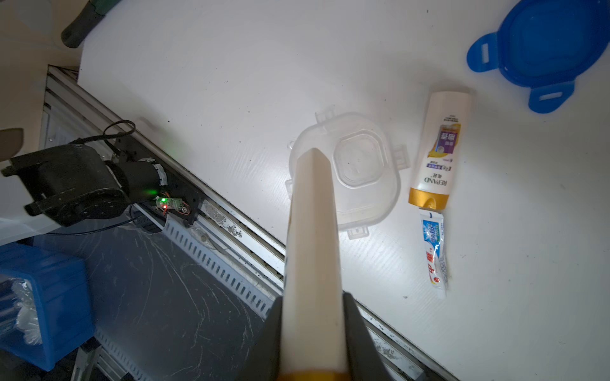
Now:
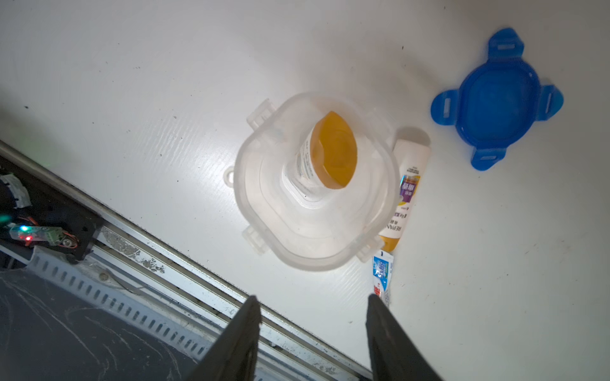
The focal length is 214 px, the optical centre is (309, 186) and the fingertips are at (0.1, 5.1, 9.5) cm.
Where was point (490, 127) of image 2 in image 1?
[546, 61]
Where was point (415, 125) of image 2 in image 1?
[451, 78]
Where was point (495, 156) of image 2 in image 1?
[560, 93]
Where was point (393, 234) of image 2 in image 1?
[439, 190]
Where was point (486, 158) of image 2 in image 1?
[548, 97]
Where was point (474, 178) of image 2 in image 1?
[536, 124]
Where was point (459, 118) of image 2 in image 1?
[501, 60]
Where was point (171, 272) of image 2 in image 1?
[246, 237]
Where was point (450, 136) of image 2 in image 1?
[495, 82]
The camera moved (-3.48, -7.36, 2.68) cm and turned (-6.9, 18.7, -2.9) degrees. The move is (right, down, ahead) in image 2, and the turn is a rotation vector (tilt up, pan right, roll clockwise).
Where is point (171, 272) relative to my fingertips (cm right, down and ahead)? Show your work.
In image 1: (246, 237)
Lens distortion: small
Without the rotation = (246, 237) rotated by (6.9, -18.7, 2.9) degrees = (159, 211)
Shift in y = 211 − 272 = -61 px
Pixels from centre = 211 − 186 = 25 px
Depth = (focal length × move down − pixels from centre × move ahead) / shift = (214 × (-7.36) − 25 × 2.68) / (-61) = (-1575.04 − 67) / (-61) = -1642.04 / (-61) = 26.9 cm
Right of the camera ≈ -17.5 cm
Down from the camera ≈ 10.2 cm
Offset = (right, down, depth) − fingertips = (-17.5, 10.2, 26.9) − (0.1, 5.1, 9.5) = (-17.6, 5.1, 17.4) cm
Is that point where the fingertips would close? no
